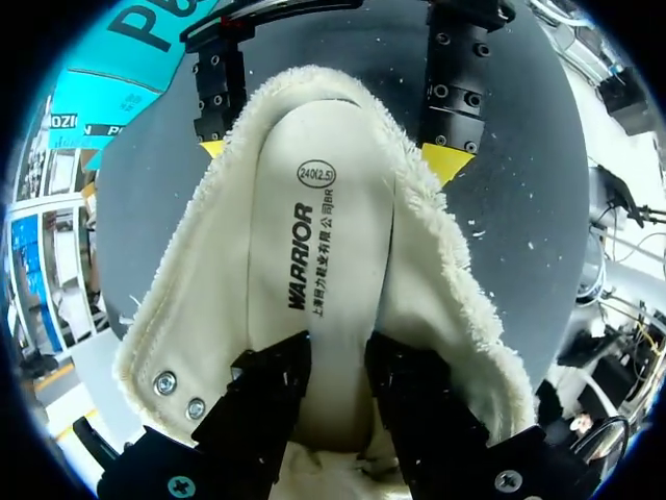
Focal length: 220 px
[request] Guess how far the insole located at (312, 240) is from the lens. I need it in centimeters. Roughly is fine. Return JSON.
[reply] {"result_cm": 10}
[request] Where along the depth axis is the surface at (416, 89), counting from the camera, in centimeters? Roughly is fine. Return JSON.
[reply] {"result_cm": 9}
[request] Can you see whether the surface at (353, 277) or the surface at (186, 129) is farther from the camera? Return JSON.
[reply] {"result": "surface at (186, 129)"}
